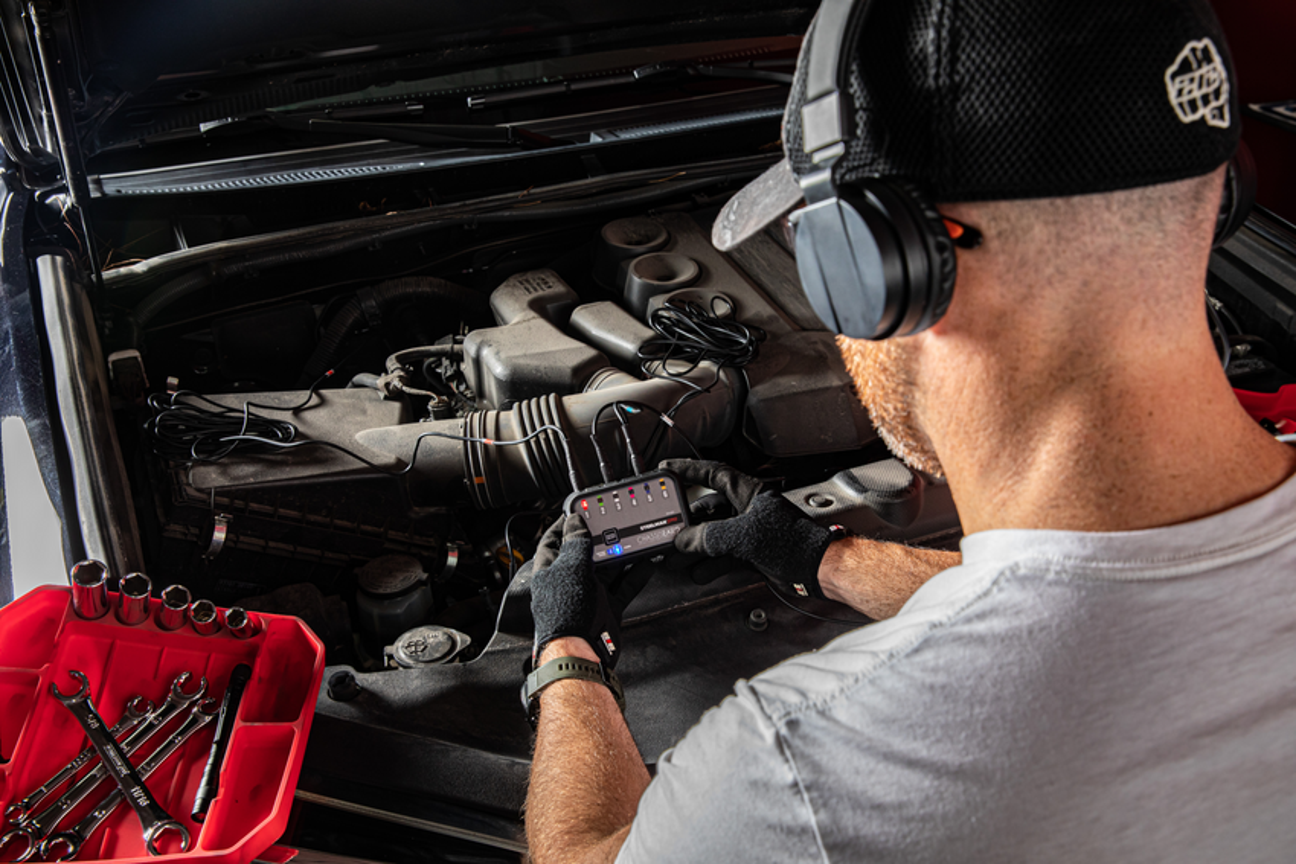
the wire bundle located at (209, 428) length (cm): 15.9
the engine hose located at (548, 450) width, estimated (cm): 10.8
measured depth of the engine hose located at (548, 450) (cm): 122.4
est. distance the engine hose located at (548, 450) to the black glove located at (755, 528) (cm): 24.7
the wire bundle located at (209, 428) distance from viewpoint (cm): 119.7
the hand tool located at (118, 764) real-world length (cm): 16.2
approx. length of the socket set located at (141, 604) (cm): 16.2
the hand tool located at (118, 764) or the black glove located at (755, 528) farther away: black glove
